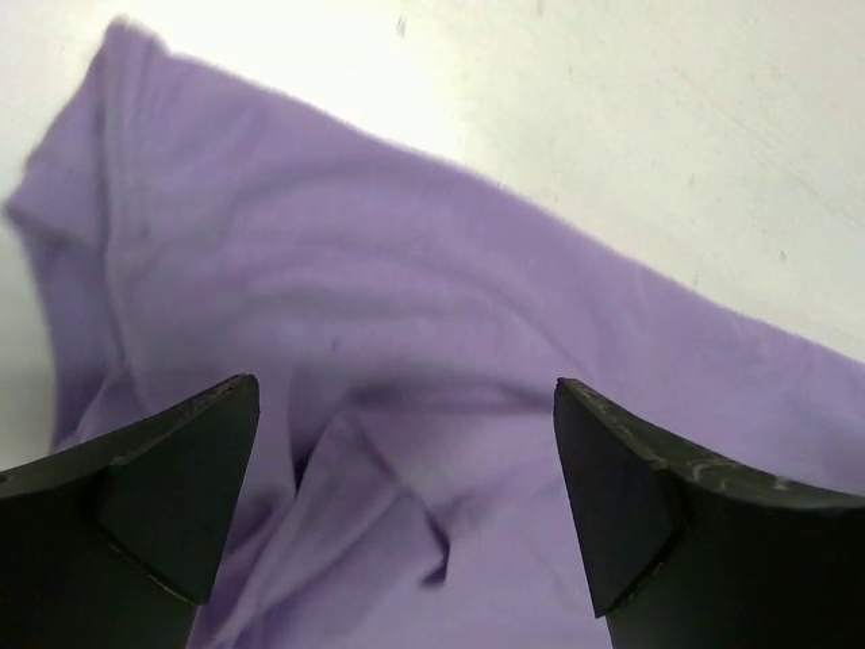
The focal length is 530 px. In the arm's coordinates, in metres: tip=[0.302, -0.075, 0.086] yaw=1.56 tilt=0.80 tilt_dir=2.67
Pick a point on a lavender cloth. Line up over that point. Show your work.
Lavender cloth: pixel (214, 230)
Spot straight below the gripper: (332, 339)
Gap right in the image: about -0.043 m
Gap up in the image: about 0.044 m
Image right, in the arm's axes = (cos(yaw), sin(yaw)) = (cos(1.56), sin(1.56)) = (0.011, 1.000)
Image up, in the arm's axes = (-sin(yaw), cos(yaw)) = (-1.000, 0.011)
Move = gap right * image right + gap up * image up = -0.043 * (0.011, 1.000) + 0.044 * (-1.000, 0.011) = (-0.044, -0.043) m
Goal = tip + move = (0.302, -0.075) + (-0.044, -0.043) = (0.258, -0.118) m
Length of the move = sqrt((-0.044)^2 + (-0.043)^2) = 0.062 m
Lined up before the move (within 0.02 m)? 0.062 >= 0.02, so no
